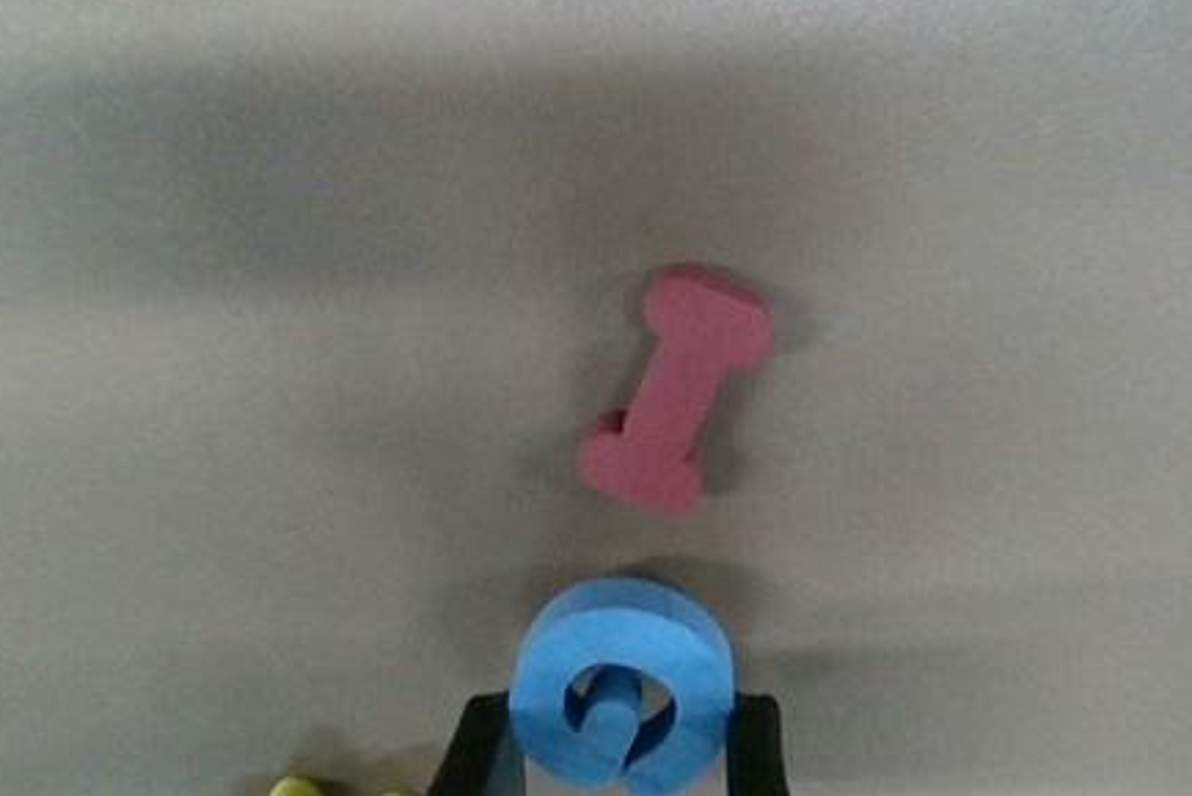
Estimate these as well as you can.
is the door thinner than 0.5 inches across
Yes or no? Not in view
